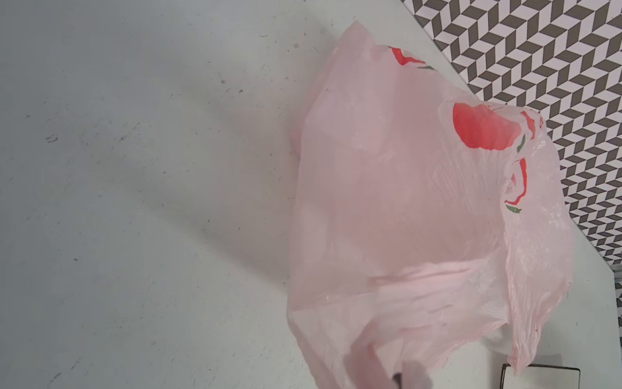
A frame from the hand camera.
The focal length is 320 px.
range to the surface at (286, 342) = 274 mm
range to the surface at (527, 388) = 387 mm
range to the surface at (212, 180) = 285 mm
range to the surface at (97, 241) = 244 mm
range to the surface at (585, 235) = 675 mm
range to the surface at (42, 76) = 259 mm
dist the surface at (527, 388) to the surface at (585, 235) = 517 mm
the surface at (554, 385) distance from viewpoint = 423 mm
